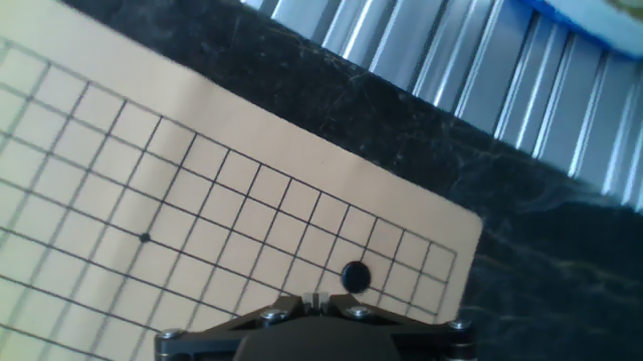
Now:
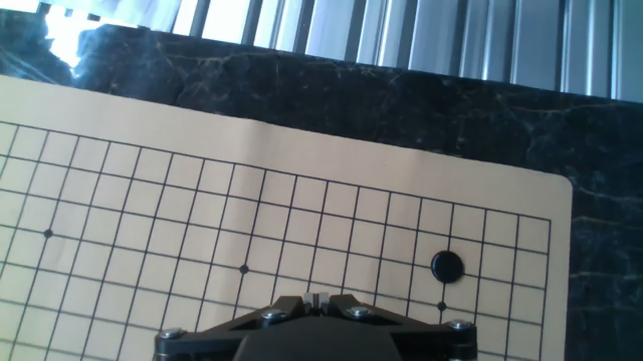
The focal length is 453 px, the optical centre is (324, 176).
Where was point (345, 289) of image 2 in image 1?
[251, 280]
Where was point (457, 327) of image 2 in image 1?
on the gripper
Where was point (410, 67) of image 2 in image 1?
[372, 70]
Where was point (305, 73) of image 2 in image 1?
[267, 39]
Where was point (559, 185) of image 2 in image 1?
[471, 222]
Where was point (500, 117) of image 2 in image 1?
[440, 146]
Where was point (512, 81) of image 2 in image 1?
[458, 115]
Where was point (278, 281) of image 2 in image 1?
[181, 258]
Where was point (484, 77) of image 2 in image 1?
[435, 103]
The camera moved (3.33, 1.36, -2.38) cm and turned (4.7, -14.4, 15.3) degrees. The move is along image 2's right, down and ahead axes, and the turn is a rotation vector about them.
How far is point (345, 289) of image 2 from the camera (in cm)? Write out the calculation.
Match in image 1: (251, 280)
Lens distortion: small
Corrected for the turn = (251, 280) rotated by (-4.7, 14.4, -15.3) degrees = (400, 320)
Parallax in x = 400 - 345 = 55 px
Pixels from centre = 400 - 324 = 76 px
Depth = (focal length * move right - pixels from centre * move ahead) / parallax = (453 * 3.33 - 76 * (-2.38)) / 55 = (1508.49 - (-180.88)) / 55 = 1689.37 / 55 = 30.7 cm
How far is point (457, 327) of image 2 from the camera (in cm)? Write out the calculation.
Match in image 1: it moves with the camera, so can't triangulate
Depth by eye: about 11.9 cm
